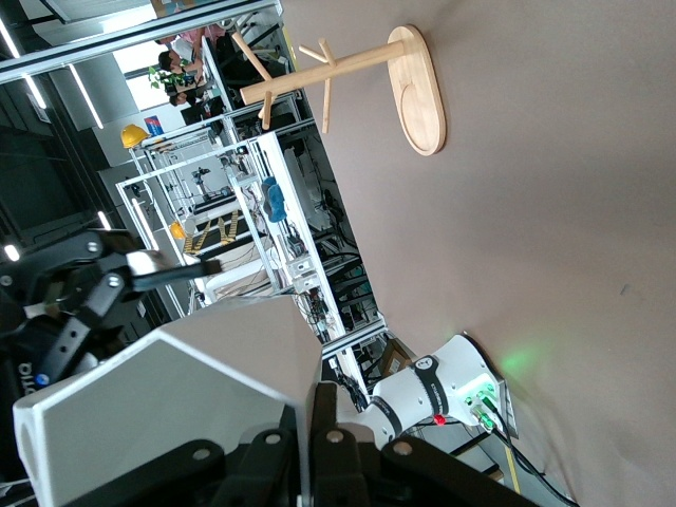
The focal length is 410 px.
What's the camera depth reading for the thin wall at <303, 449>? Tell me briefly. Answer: Looks like 125 mm.
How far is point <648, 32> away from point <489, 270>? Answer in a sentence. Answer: That's roughly 458 mm.
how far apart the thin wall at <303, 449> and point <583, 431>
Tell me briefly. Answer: About 722 mm.
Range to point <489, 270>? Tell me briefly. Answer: 752 mm, roughly.
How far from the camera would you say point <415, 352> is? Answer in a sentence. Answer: It's roughly 1409 mm from the lens.
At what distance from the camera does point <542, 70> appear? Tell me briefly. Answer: Estimated at 469 mm.
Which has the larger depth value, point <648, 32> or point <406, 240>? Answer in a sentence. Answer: Point <406, 240> is the more distant one.
